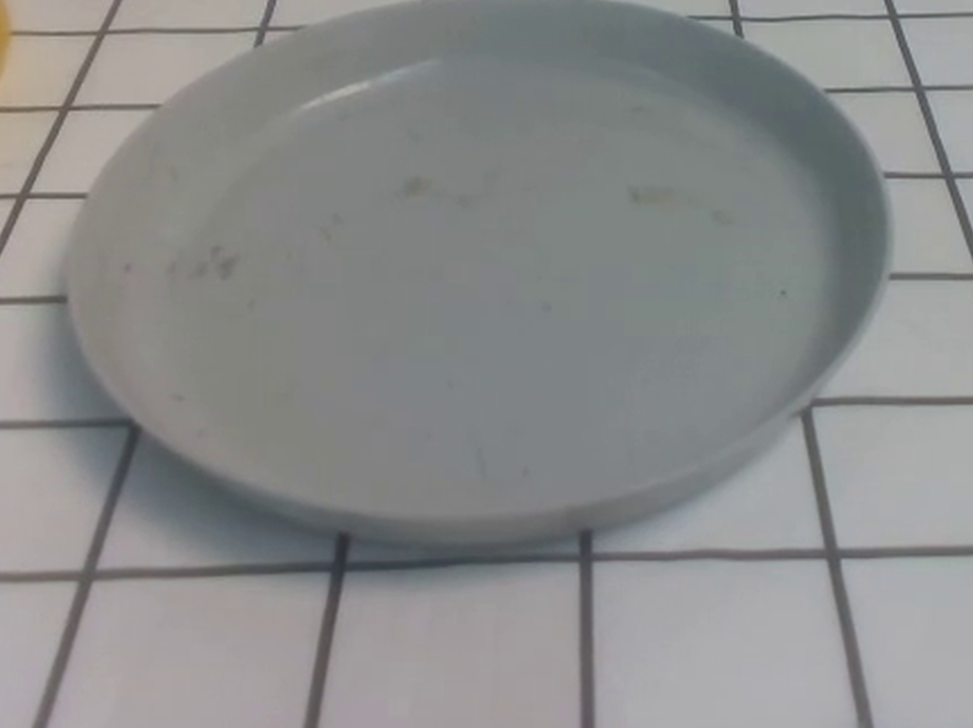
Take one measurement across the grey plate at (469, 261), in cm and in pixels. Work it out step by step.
Physical size ≈ 18.8 cm
Edge pixels: (64, 270), (888, 270)
Size in pixels = 888 - 64 = 824 px
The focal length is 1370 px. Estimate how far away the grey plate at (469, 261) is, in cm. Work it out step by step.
Depth = focal length * physical size / size in pixels = 1370 * 18.8 / 824 = 31.3 cm
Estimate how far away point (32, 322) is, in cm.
33.0
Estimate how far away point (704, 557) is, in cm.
27.6
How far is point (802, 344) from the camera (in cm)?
31.5
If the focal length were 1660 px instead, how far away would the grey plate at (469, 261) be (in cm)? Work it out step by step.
Depth = focal length * physical size / size in pixels = 1660 * 18.8 / 824 = 37.9 cm
